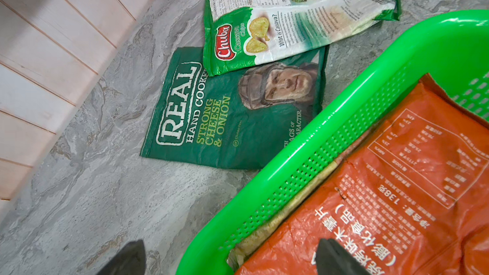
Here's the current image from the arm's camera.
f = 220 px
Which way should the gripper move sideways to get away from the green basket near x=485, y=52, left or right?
Left.
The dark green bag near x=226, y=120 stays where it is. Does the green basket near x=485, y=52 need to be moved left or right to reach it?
Left.
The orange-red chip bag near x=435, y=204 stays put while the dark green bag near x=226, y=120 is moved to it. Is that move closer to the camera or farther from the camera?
Closer.
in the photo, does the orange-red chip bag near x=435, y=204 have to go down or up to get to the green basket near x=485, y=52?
Up.
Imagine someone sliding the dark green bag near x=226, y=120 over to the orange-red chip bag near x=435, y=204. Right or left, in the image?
Right.
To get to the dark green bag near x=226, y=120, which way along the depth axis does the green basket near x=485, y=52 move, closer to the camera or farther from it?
Farther.
